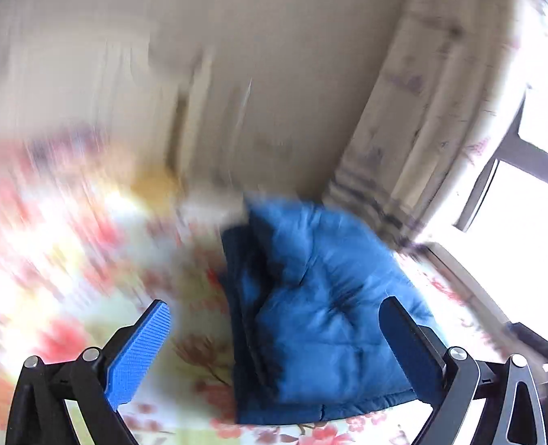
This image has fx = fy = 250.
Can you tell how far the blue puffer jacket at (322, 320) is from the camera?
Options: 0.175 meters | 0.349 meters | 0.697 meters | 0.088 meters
0.175 meters
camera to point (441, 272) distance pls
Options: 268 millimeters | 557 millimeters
557 millimeters
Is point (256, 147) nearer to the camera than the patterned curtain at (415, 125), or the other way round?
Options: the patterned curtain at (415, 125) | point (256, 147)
the patterned curtain at (415, 125)
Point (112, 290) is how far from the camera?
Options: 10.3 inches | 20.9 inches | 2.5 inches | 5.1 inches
10.3 inches
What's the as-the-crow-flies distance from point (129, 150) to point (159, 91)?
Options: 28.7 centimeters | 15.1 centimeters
28.7 centimeters
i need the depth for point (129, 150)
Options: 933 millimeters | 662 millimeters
933 millimeters
